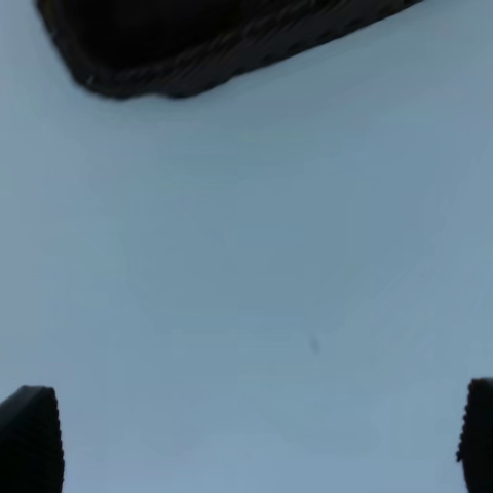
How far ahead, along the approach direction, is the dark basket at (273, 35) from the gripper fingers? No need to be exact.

294 mm

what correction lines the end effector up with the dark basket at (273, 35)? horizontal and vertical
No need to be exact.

16 mm right, 47 mm up

